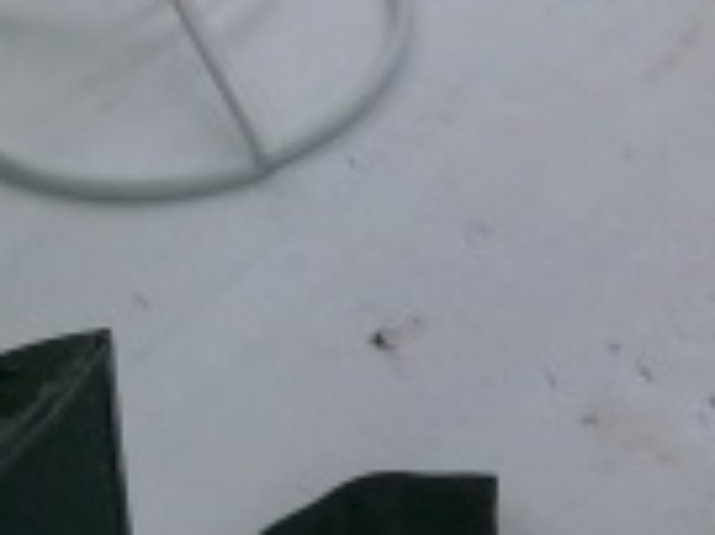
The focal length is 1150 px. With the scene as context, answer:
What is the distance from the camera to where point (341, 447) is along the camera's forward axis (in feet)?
0.79

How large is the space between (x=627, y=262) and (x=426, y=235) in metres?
0.05

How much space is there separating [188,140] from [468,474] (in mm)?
128

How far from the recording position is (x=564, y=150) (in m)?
0.30

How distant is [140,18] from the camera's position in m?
0.34

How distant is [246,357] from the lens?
0.26 metres

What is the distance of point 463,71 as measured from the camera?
31.9 cm

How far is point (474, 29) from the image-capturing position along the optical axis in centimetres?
33.2

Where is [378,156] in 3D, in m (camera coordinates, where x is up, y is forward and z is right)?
(0.028, 0.299, 0.006)

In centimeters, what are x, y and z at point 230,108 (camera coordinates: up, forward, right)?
(4.2, 31.5, -3.3)

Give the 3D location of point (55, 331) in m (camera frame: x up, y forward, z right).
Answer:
(-0.015, 0.268, -0.068)

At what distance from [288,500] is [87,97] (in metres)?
0.14

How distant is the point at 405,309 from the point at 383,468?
1.68 inches

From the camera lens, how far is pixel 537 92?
0.31 m

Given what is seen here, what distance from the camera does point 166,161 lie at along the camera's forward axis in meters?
0.30

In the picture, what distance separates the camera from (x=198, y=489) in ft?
0.78
